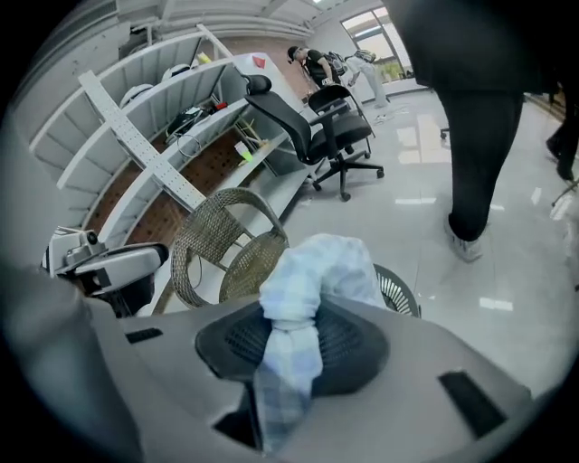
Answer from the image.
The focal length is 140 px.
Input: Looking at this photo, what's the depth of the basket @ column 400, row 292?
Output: 33.8 cm.
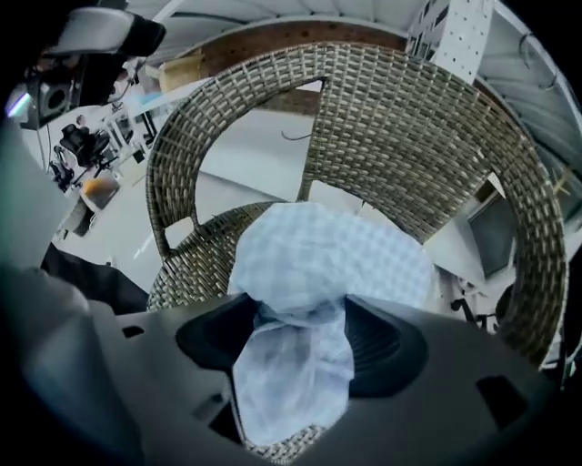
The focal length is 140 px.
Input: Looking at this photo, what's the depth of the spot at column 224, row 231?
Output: 22.4 cm.
